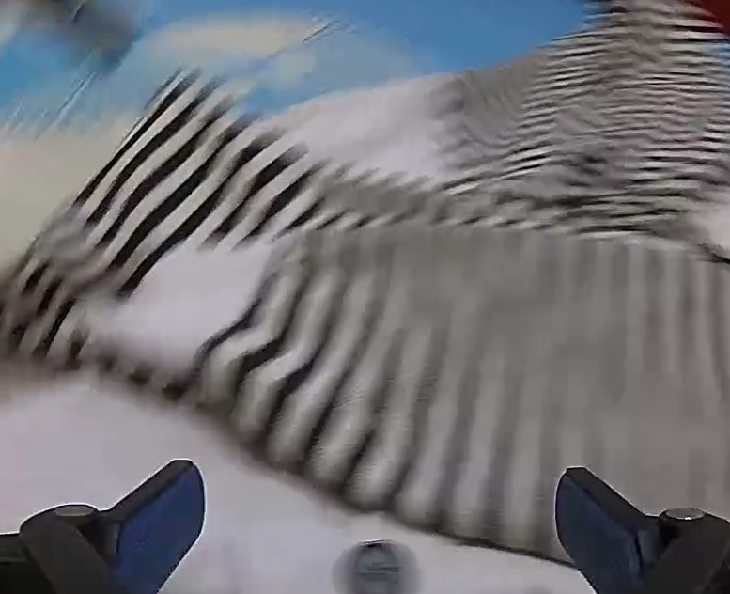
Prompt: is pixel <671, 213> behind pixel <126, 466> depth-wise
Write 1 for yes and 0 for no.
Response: 1

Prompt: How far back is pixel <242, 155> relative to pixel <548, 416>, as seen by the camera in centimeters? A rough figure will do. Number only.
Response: 11

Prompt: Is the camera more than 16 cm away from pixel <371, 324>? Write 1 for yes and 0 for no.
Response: 1

